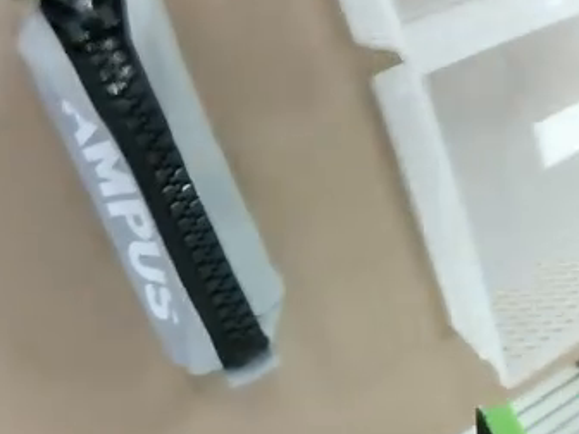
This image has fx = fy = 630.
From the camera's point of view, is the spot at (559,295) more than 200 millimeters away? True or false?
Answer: true
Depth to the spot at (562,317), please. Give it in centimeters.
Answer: It's 41 centimeters away.
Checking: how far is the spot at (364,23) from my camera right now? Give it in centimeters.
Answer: I'd say 34 centimeters.
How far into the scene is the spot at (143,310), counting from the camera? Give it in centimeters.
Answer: That's 36 centimeters.
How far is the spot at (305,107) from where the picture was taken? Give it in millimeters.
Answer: It's 368 millimeters away.
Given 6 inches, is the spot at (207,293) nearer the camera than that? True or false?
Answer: false
